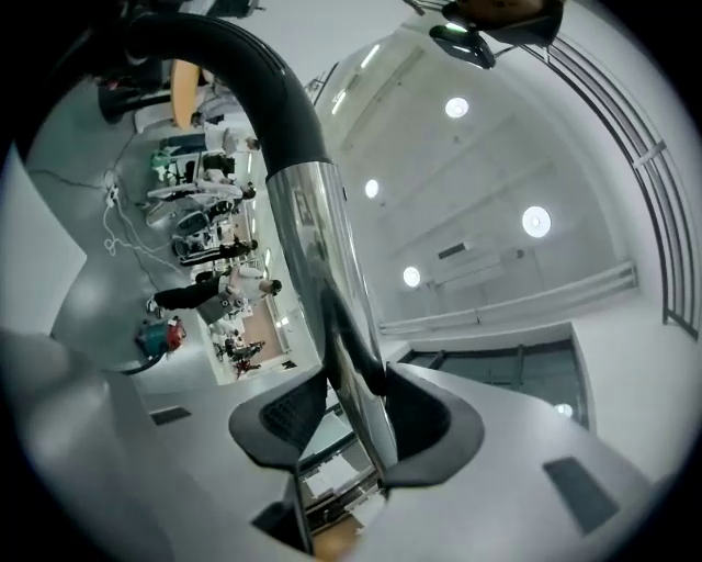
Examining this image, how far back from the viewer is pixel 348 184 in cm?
683.1

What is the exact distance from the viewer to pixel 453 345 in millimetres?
3427

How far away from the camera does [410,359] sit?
4.246 meters

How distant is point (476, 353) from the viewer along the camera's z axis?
2990mm

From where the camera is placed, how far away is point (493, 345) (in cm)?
269.0

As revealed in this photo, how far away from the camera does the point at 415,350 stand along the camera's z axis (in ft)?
14.345

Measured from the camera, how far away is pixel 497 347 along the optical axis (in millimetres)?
2621

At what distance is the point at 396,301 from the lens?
6.183m

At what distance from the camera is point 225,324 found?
4.669 metres
